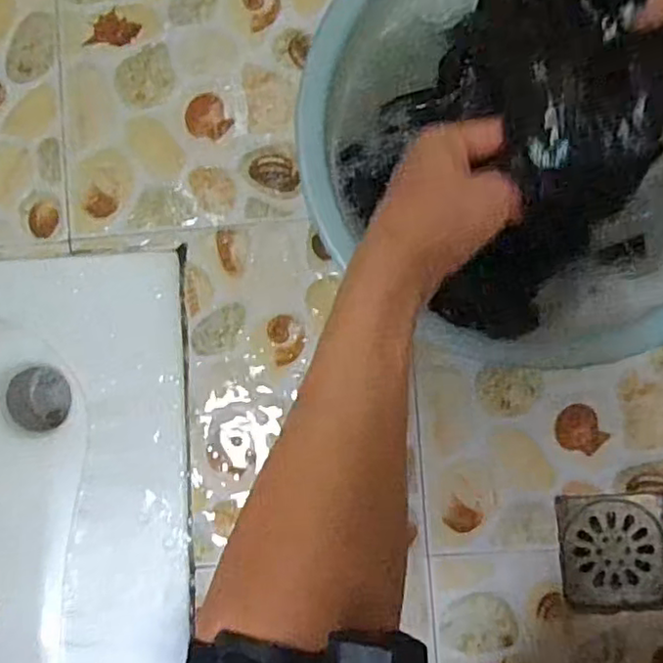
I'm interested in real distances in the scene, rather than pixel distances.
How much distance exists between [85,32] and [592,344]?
20.09 inches

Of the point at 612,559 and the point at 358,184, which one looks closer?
the point at 358,184

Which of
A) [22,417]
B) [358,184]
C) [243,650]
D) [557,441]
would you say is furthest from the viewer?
[22,417]

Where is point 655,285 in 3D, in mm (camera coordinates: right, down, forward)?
(223, -31, 471)

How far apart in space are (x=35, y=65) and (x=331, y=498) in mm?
520

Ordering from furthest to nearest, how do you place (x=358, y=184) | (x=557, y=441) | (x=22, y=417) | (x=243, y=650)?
(x=22, y=417)
(x=557, y=441)
(x=358, y=184)
(x=243, y=650)

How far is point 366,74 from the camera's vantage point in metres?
0.509

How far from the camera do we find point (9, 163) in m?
0.575

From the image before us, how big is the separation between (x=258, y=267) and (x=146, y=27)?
0.245 metres

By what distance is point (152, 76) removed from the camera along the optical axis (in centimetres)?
58.3

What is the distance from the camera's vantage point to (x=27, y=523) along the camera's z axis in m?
0.735

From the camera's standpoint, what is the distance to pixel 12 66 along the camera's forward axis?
0.584m

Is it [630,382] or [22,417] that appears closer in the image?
[630,382]

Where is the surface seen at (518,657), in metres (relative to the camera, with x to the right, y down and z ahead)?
(0.156, 0.276, 0.544)

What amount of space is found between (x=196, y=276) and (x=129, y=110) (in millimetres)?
161

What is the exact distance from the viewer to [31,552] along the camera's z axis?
2.393ft

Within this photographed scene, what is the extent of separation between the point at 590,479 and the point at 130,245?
44.7 cm

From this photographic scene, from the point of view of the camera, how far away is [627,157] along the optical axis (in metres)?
0.450

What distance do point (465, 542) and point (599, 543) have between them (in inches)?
4.59

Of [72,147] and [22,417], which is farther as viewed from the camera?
[22,417]

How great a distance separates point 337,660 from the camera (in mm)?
231

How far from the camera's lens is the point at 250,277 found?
572 millimetres

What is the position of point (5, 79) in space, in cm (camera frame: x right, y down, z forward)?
(-30.3, -23.2, 58.2)
